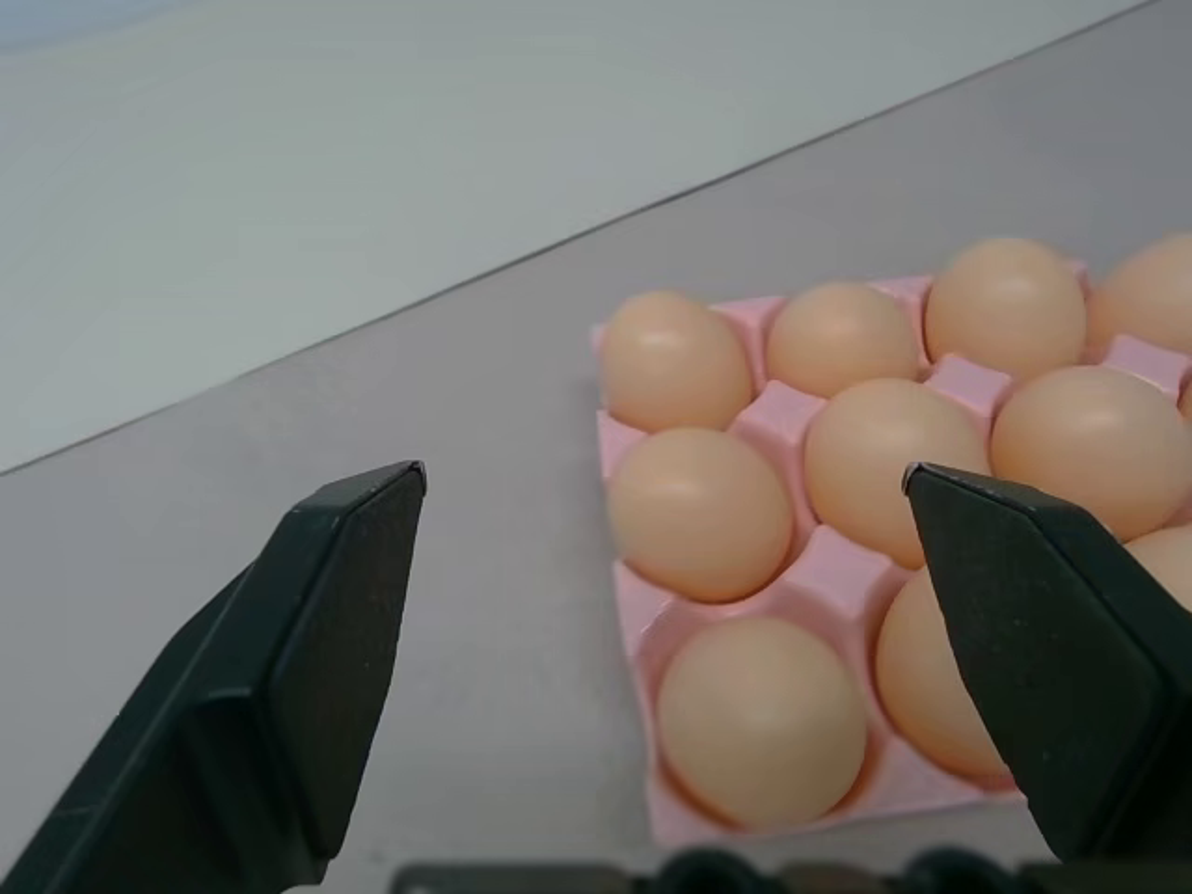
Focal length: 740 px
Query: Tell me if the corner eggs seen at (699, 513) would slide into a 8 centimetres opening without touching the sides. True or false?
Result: True.
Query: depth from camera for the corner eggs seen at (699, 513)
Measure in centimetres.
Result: 15.3 centimetres.
